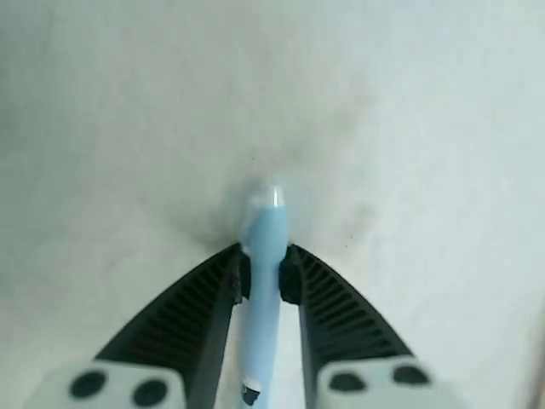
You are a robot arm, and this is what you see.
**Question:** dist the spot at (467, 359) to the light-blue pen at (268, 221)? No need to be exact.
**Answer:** About 9 centimeters.

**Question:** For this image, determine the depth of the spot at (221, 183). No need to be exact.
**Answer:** About 12 centimeters.

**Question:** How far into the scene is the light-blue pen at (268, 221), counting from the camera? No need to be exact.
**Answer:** About 13 centimeters.

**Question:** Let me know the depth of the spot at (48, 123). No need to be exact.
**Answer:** About 11 centimeters.

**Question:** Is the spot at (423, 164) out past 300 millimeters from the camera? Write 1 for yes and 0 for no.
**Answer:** 0

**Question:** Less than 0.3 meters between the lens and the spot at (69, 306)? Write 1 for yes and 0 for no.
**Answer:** 1

